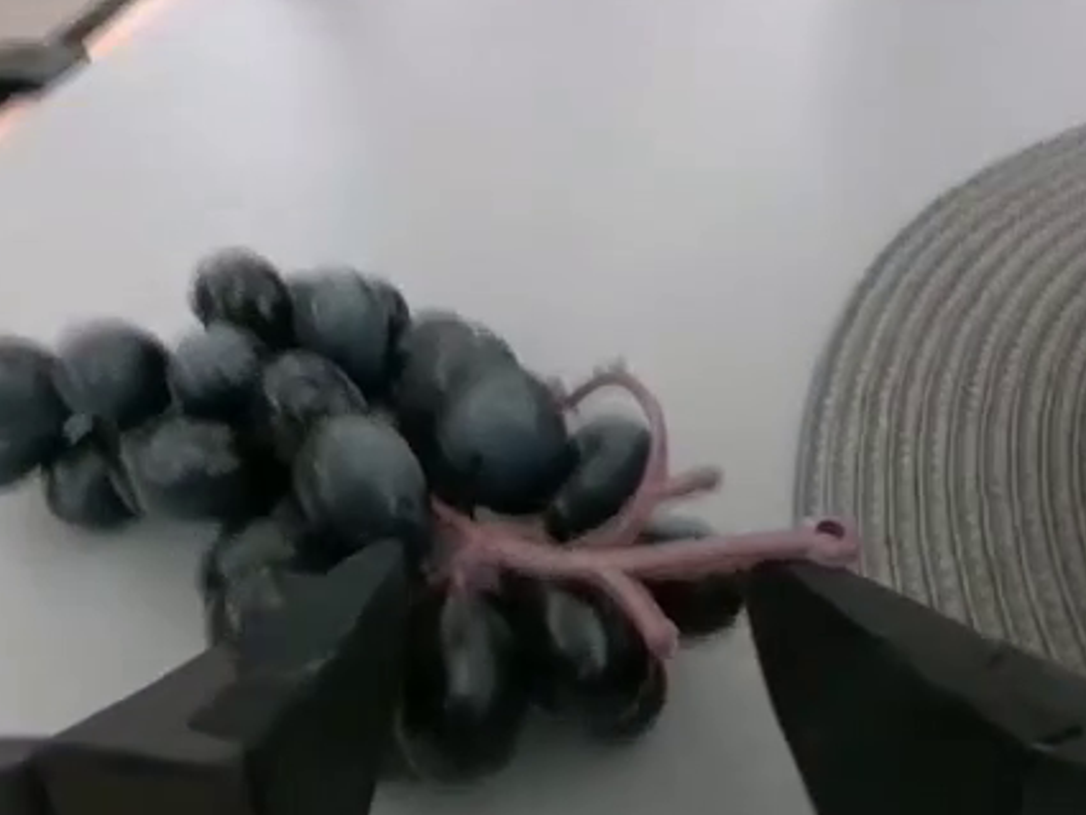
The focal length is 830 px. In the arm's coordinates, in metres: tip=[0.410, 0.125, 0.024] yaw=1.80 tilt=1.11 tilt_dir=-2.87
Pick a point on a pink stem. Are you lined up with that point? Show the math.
Pink stem: pixel (657, 558)
Where the gripper would land if lowered straight down: (573, 566)
Offset right in the image ≈ 0.011 m
Offset up in the image ≈ -0.001 m
Image right, in the arm's axes = (cos(yaw), sin(yaw)) = (cos(1.80), sin(1.80)) = (-0.227, 0.974)
Image up, in the arm's axes = (-sin(yaw), cos(yaw)) = (-0.974, -0.227)
Move = offset right × image right + offset up × image up = 0.011 × (-0.227, 0.974) + (-0.001) × (-0.974, -0.227) = (-0.002, 0.011) m
Target = tip + move = (0.410, 0.125) + (-0.002, 0.011) = (0.408, 0.136) m
Distance to move = √((-0.002)² + 0.011²) = 0.011 m
Lined up (within 0.02 m)? 0.011 < 0.02, so yes
